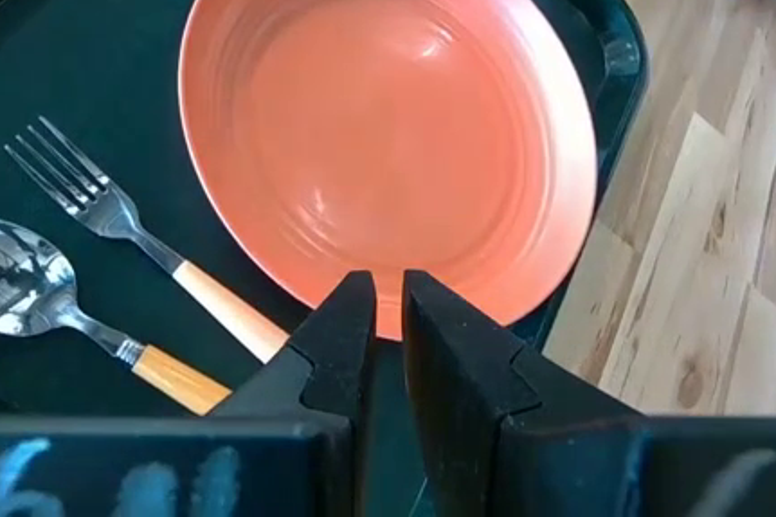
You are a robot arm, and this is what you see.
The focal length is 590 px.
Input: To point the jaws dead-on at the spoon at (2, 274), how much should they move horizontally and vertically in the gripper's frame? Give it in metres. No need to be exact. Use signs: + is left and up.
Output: (0.15, -0.06)
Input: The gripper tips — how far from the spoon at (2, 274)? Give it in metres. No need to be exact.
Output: 0.20
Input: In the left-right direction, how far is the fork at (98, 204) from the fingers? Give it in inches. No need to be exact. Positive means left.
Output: 5
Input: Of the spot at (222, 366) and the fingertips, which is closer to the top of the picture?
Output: the fingertips
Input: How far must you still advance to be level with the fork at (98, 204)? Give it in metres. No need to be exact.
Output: 0.16
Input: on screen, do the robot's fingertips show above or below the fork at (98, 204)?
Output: below
